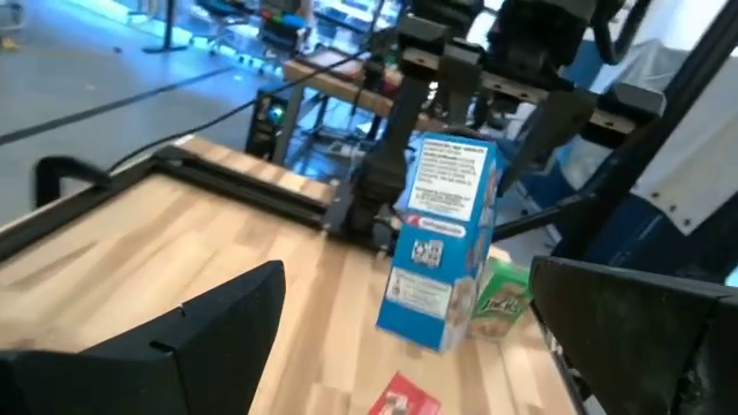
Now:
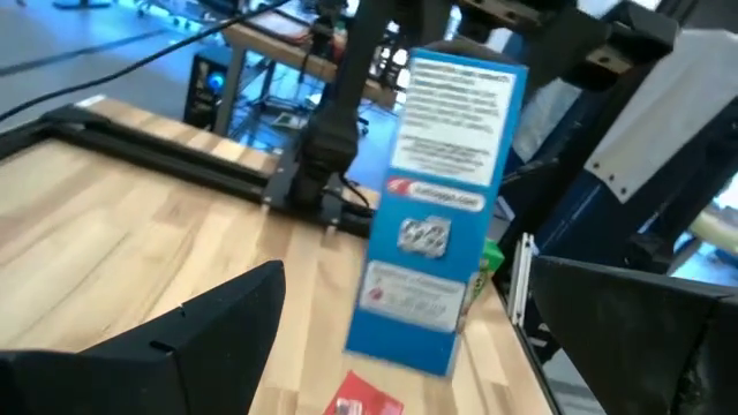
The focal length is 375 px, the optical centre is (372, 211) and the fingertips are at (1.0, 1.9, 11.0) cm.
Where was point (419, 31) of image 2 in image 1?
[447, 110]
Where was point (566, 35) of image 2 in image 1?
[560, 110]
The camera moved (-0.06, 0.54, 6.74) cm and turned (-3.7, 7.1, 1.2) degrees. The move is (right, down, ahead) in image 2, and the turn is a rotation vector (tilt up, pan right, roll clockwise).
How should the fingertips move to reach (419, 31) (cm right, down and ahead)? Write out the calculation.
Same point in image 1: (447, 110)
Lens distortion: small
Without the rotation = (447, 110) rotated by (3.7, -7.1, -1.2) degrees = (398, 84)
Parallax in y = 84 - 31 = 53 px
Pixels from centre = 84 - 211 = -127 px
Depth = (focal length * move down - pixels from centre * move ahead) / parallax = (375 * 0.54 - (-127) * 6.74) / 53 = (202.5 - (-855.98)) / 53 = 1058.48 / 53 = 20.0 cm
Right of the camera = (x - centre x) * depth / focal length = (419 - 372) * 20.0 / 375 = 2.5 cm
Down from the camera = (y - centre y) * depth / focal length = (31 - 211) * 20.0 / 375 = -9.6 cm
From the fingertips = (right, down, depth) - fingertips = (2.5, -9.6, 20.0) - (1.0, 1.9, 11.0) = (1.5, -11.5, 9.0) cm
If I closed now, would that point be between the fingertips? no
